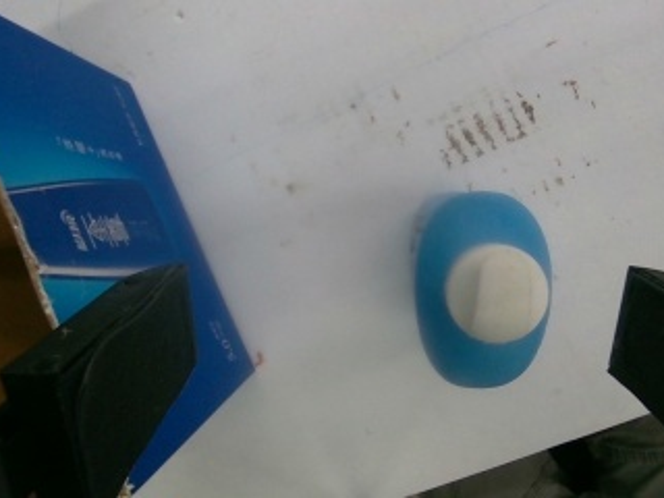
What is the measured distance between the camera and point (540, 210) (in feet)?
1.041

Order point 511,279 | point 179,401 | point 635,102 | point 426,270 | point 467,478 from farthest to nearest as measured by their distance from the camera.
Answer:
point 467,478
point 635,102
point 179,401
point 426,270
point 511,279

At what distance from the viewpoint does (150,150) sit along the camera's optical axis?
34.1cm

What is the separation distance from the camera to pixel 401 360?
1.122 feet

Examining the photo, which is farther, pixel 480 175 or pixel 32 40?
pixel 480 175

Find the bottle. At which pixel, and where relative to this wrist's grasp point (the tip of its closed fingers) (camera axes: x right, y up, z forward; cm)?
[482, 289], offset (3.2, -0.5, 2.8)

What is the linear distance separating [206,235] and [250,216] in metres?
0.038

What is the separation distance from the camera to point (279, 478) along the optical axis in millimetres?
366

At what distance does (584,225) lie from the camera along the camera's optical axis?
1.029 feet

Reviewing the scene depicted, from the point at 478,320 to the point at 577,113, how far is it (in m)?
0.238

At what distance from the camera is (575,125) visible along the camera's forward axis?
0.308 m

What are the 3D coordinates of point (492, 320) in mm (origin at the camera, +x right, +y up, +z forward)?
(52, -23, 142)

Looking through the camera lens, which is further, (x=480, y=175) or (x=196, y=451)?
(x=196, y=451)

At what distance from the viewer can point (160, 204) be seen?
0.324m

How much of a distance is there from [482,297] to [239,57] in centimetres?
28.1

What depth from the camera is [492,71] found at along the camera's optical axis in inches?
12.35

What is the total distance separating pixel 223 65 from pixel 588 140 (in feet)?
0.893

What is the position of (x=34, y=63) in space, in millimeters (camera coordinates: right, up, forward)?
(-162, 101, 253)
